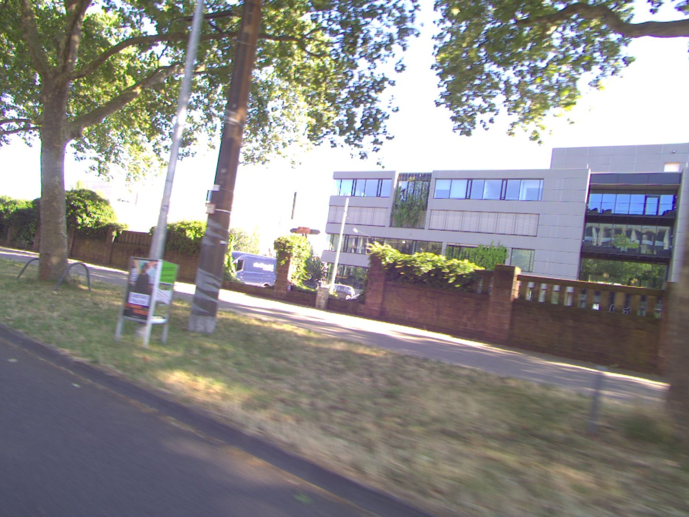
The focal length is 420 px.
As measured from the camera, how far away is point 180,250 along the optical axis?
22983 mm

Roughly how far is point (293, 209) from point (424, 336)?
29.5ft

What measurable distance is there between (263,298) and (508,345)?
404 inches

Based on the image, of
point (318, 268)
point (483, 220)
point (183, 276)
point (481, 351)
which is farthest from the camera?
point (318, 268)

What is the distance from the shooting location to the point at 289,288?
18.7 metres

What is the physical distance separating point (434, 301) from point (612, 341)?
5.53m

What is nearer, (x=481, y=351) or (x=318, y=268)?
(x=481, y=351)

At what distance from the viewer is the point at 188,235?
2209 centimetres

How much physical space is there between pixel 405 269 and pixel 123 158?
21383 millimetres

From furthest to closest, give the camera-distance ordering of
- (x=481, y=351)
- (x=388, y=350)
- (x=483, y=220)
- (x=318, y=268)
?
(x=318, y=268) > (x=483, y=220) > (x=481, y=351) > (x=388, y=350)

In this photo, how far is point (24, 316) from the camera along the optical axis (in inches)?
273

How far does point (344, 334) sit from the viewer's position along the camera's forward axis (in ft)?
36.8

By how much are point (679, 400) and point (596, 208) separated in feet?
155

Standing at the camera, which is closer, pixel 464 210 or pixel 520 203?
pixel 520 203

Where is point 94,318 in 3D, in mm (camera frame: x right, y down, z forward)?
(-4578, 1050, 7834)

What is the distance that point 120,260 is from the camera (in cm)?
2579

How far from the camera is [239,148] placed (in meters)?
8.67

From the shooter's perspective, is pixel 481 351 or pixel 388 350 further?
pixel 481 351

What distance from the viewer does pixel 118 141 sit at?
27031 millimetres

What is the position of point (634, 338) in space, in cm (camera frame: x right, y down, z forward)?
(829, 220, 1194)

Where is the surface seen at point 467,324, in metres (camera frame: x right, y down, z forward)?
(4.23, 2.18, 14.47)

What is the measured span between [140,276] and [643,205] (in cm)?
4910

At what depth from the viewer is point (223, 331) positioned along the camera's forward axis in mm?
8770
